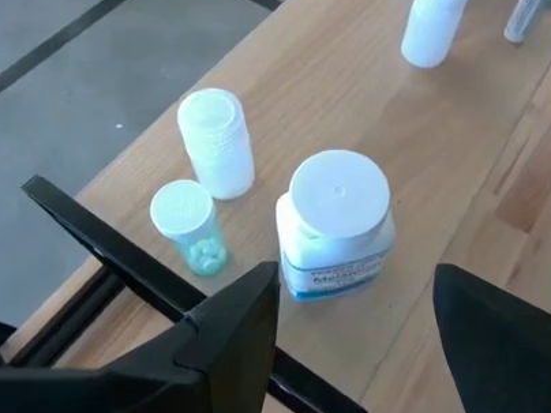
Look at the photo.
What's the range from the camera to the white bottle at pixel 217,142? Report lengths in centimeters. 21.9 centimeters
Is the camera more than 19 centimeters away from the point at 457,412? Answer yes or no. Yes
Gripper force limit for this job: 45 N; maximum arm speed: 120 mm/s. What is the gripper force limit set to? The gripper force limit is 45 N.
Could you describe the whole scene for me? A light wooden surface holds a wide white bottle with a printed label, a plain white bottle and a small greenish one with a white cap, with more items at the top edge. Black gripper fingers reach in from the bottom, and a black bar runs diagonally across the lower left. A grey floor with a dark line shows at the upper left.
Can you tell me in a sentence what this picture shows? Several white and pale plastic bottles stand on a light wooden surface, seen from above with dark gripper parts at the bottom of the view.
